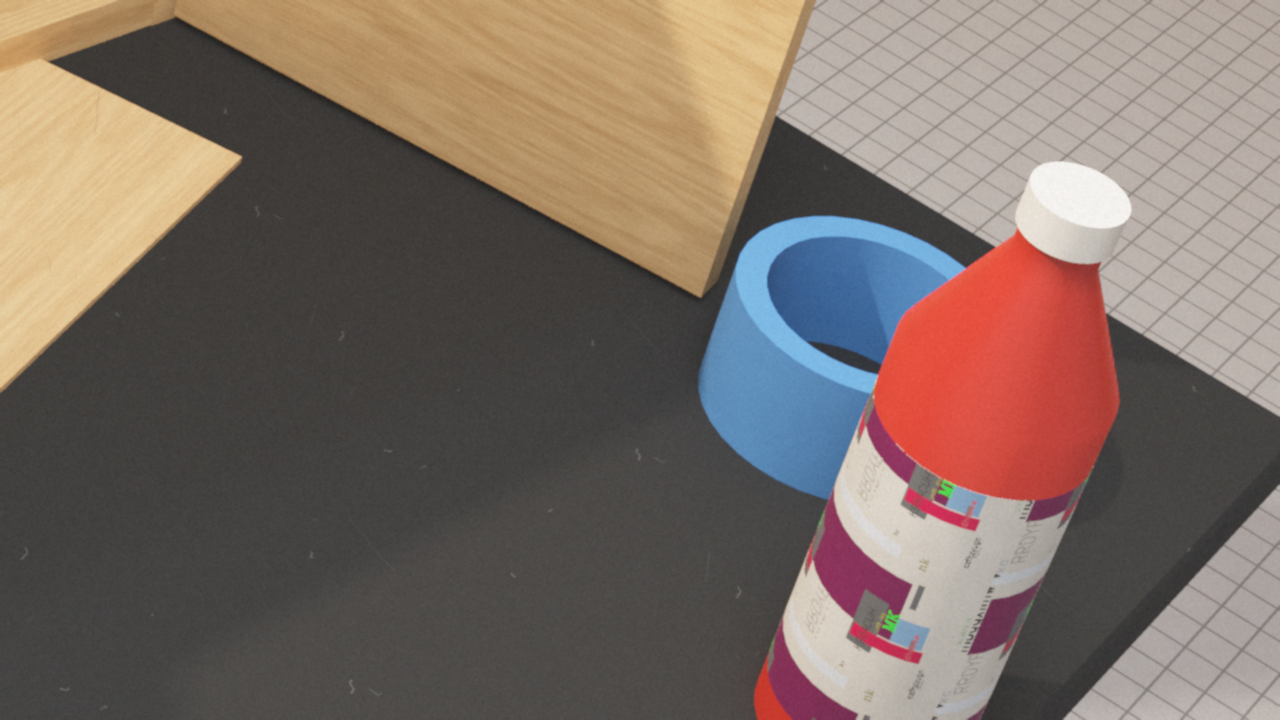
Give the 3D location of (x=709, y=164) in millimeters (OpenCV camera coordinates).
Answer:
(24, -68, 1295)

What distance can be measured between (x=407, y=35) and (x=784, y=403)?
8.04 inches

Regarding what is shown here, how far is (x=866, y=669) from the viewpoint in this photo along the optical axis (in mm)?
1120

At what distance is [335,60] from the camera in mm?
1349

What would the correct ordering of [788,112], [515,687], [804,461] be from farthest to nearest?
1. [788,112]
2. [804,461]
3. [515,687]

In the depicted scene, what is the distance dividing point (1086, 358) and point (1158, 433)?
0.284 m

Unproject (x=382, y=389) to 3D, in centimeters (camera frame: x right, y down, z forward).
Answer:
(-8.6, 1.0, 124.2)

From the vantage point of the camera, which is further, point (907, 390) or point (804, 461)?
point (804, 461)

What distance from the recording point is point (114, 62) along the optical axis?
1.346 meters

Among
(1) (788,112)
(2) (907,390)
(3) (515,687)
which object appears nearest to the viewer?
(2) (907,390)

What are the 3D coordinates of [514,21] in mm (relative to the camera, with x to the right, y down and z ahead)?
(-44, -119, 1305)

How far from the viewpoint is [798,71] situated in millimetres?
3183

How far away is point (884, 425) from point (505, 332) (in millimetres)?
233

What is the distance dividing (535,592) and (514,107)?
215 mm

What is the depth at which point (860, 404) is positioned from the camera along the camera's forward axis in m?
1.234

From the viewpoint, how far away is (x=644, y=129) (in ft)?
4.268

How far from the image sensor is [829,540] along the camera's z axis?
1.118 m

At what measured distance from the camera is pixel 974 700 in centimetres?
113.6

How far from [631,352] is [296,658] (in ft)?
0.700

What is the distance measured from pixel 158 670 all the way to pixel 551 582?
0.141 meters

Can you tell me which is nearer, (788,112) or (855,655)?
(855,655)

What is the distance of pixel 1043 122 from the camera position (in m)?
3.224
